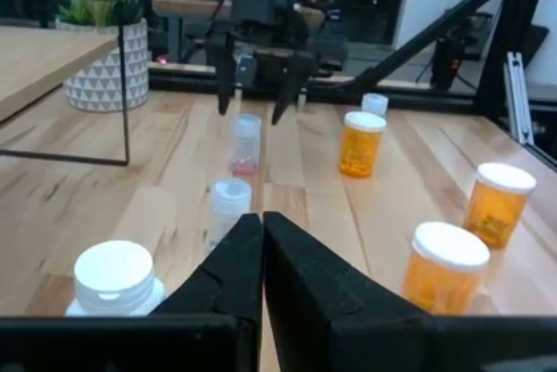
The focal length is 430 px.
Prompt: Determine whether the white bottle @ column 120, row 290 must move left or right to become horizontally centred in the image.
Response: right

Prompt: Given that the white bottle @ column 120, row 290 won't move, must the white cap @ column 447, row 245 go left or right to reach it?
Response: left

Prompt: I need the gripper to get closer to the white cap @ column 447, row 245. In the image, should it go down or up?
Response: down

